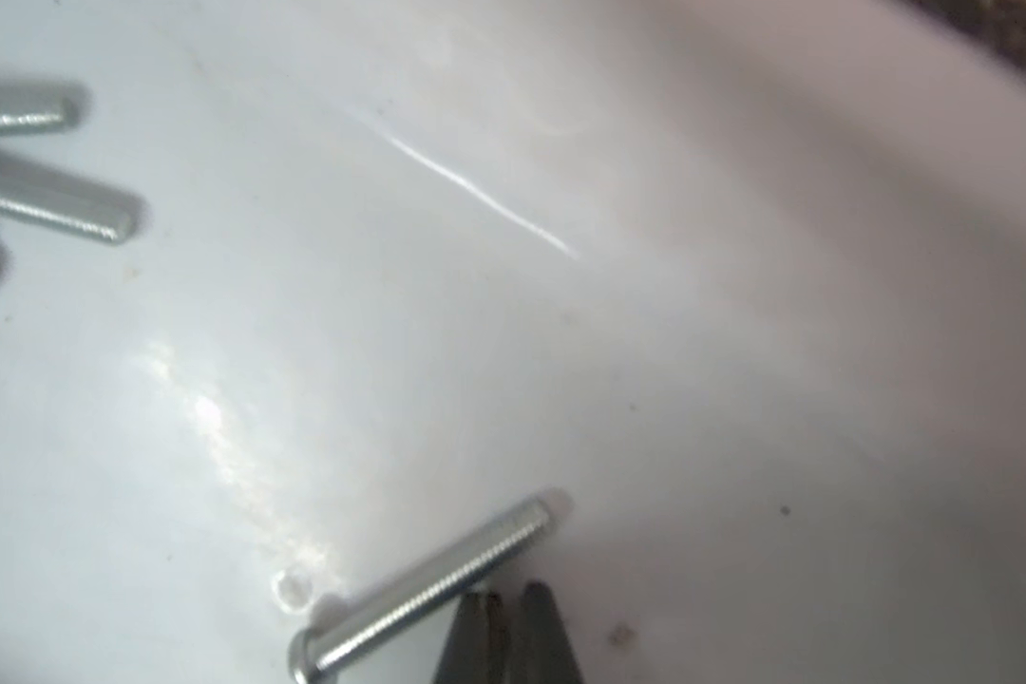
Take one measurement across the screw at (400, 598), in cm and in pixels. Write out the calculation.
True size ≈ 4.6 cm
Endpoints: (293, 678), (536, 498)
Size in pixels = √((536 - 293)² + (678 - 498)²) = 302 px
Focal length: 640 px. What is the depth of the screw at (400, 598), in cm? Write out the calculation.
Distance = focal length · true size / size in pixels = 640 · 4.6 / 302 = 9.7 cm
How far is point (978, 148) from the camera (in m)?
0.092
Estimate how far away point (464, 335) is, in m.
0.096
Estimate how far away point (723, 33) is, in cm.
9.5
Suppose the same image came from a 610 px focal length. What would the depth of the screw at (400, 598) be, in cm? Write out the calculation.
Distance = focal length · true size / size in pixels = 610 · 4.6 / 302 = 9.3 cm
